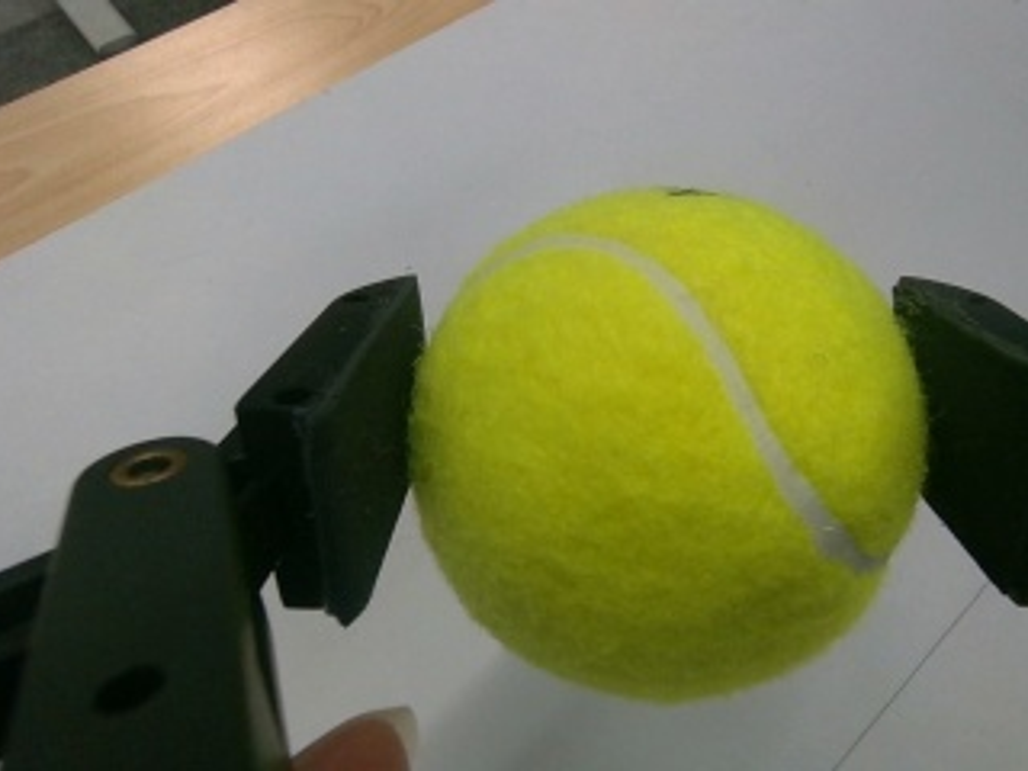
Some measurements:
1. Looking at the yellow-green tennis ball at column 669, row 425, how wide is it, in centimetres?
6.5
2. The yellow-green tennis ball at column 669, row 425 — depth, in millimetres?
77
